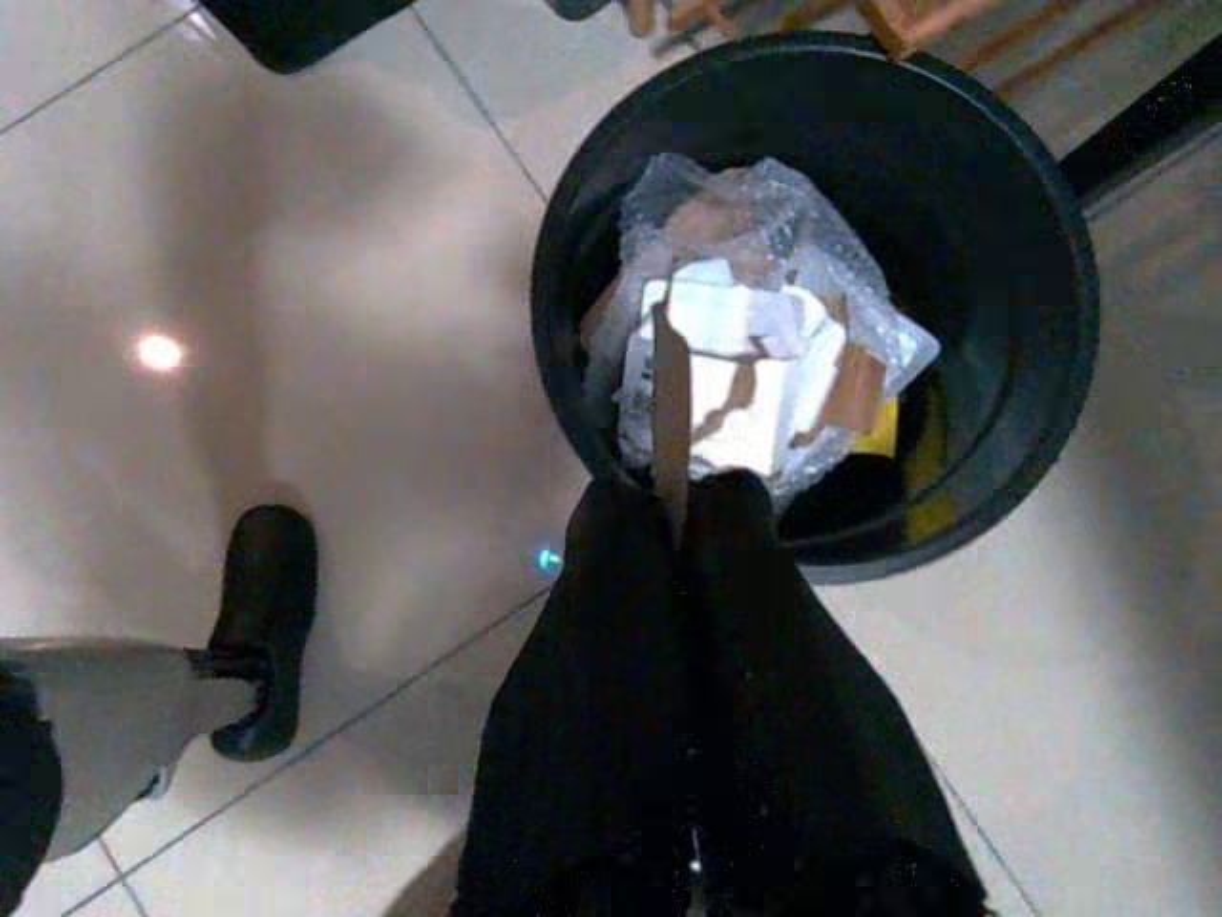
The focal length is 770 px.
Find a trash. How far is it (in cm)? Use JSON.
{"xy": [753, 268], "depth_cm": 42.4}
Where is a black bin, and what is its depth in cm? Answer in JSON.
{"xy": [965, 211], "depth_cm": 41.2}
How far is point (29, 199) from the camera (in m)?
0.610
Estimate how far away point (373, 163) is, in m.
0.610
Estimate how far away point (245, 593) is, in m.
0.541
